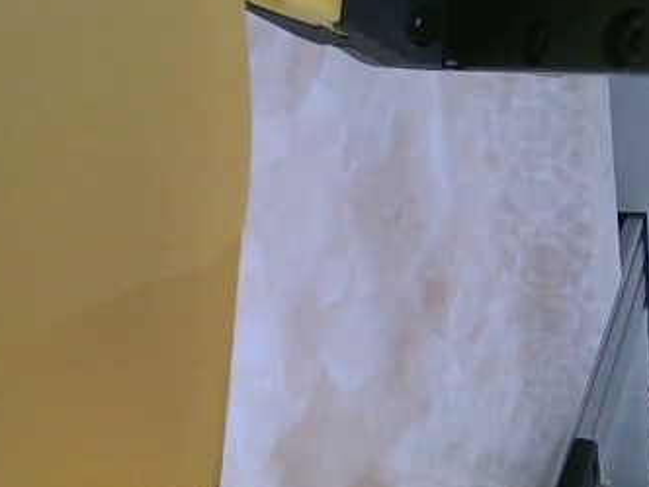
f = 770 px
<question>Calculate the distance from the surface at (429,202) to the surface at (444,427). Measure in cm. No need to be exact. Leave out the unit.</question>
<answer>8</answer>
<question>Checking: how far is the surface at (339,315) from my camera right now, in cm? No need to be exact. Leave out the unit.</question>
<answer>20</answer>
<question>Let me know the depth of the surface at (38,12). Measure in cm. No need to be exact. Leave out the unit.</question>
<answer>11</answer>
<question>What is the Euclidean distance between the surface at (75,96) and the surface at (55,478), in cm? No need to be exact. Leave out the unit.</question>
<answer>6</answer>
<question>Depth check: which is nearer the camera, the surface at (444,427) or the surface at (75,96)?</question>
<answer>surface at (75,96)</answer>
